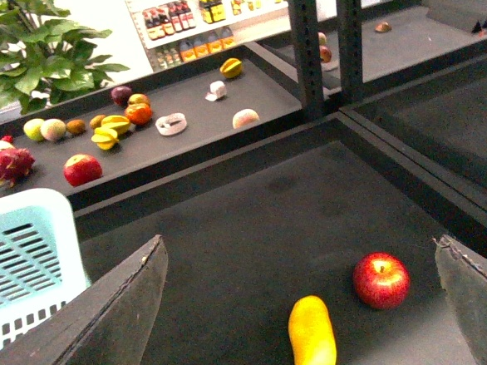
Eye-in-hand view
Prompt: Sideways move to line up with the basket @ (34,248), please. Tell me briefly.
Response: My estimate is 11.4 inches left.

Prompt: What is the current distance between the fingertips and the red apple? Tell me briefly.
Response: About 16.6 inches straight-line.

Prompt: how far till the fingertips are even with the basket
Tell me briefly.
Response: 8.7 inches.

Prompt: Question for the scene: gripper goes 10 inches ahead in its facing direction — is the mango still beyond it?
Response: no

Prompt: What two moves in the plane at right angles to the fingers would put the TCP in line with the mango? Tell me briefly.
Response: The move is 2.1 inches right and 13.6 inches down.

